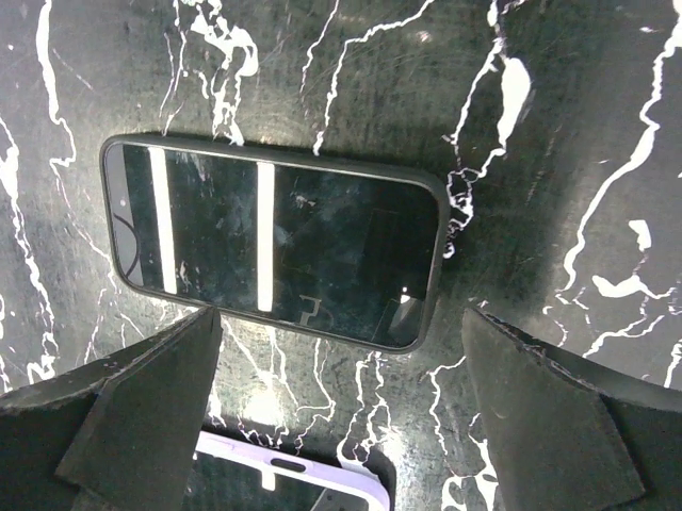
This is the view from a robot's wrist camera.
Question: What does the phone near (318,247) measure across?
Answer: 7.6 cm

